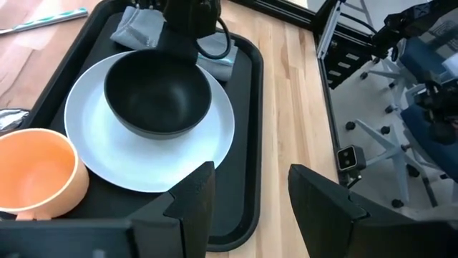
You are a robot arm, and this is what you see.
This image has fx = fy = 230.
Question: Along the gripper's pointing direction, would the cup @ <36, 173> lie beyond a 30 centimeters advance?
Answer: no

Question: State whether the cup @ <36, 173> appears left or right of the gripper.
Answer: left

